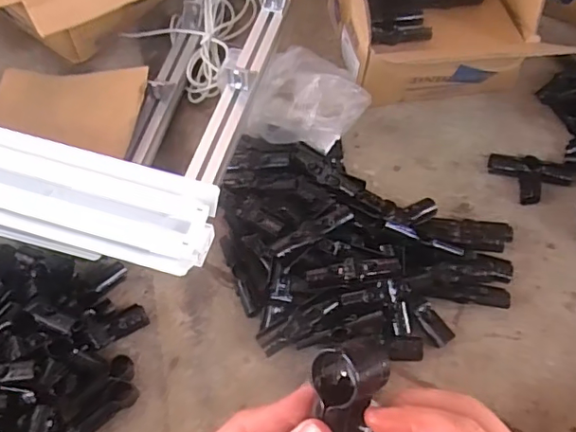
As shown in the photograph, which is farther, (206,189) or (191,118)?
(191,118)

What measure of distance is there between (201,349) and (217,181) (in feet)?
0.80

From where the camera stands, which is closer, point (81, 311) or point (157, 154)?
point (81, 311)

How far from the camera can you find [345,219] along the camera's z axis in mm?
799

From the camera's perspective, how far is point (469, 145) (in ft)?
3.30

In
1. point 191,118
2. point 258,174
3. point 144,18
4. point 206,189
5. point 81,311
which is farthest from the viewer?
point 144,18

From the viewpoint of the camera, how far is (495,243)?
83.8cm

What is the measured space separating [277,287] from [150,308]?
0.19m

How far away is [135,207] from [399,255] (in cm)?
37.8

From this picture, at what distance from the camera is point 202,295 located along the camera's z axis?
0.81m

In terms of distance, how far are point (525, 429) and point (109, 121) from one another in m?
0.79

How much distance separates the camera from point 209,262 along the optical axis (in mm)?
831

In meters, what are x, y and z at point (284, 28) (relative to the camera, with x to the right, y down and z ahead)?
(-0.007, -0.374, 1.084)

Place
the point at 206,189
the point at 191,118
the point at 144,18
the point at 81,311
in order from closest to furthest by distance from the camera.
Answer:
1. the point at 206,189
2. the point at 81,311
3. the point at 191,118
4. the point at 144,18

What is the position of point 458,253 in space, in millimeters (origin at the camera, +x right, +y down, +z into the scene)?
(251, 55, 802)

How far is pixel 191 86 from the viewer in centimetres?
102.3

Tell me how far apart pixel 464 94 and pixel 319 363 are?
94.0cm

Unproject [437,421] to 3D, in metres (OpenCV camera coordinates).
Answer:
(0.070, 0.097, 0.256)

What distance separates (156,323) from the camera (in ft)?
2.61

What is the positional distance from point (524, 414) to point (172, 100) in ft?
2.45

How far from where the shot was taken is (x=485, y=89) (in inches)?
43.21

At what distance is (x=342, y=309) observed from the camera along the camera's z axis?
76.4 cm

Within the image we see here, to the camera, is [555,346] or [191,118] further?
[191,118]
